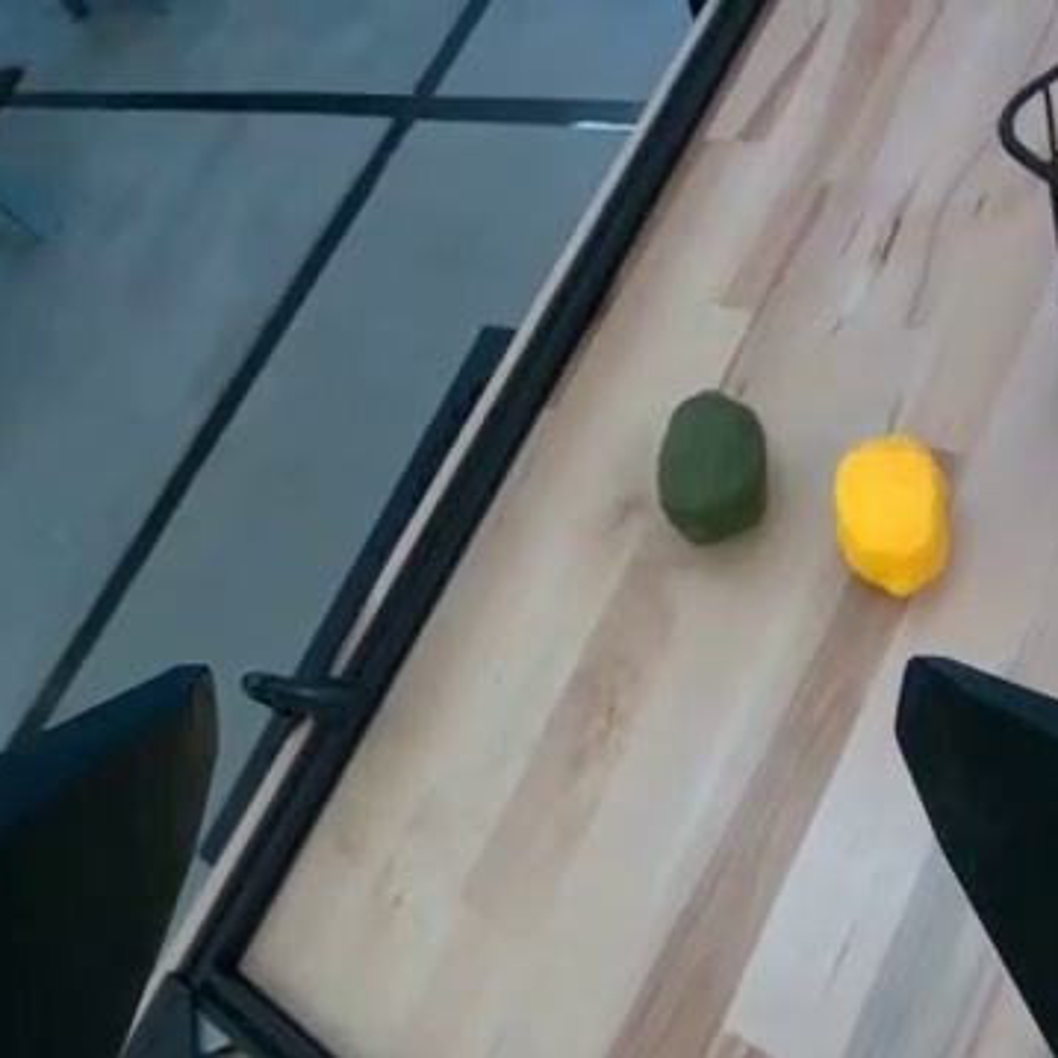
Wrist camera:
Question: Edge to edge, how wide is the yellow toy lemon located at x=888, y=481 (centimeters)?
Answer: 4.2 centimeters

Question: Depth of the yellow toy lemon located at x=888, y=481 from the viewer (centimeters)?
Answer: 40.0 centimeters

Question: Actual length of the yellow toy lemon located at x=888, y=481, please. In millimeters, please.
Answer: 67 millimeters

